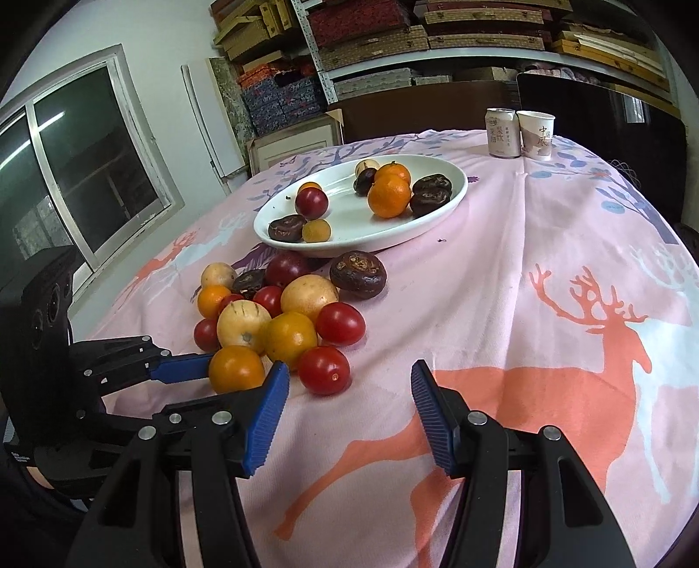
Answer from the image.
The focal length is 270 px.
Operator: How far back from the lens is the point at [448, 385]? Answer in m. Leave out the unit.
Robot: 0.136
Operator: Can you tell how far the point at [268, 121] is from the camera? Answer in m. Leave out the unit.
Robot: 1.381
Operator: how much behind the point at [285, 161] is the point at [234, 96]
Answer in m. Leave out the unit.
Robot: 0.484
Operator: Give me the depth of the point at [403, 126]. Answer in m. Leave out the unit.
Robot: 1.070
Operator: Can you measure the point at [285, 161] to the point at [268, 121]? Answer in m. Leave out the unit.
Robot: 0.985
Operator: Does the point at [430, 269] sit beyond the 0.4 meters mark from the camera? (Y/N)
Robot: N
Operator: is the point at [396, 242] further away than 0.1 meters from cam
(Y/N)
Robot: Y
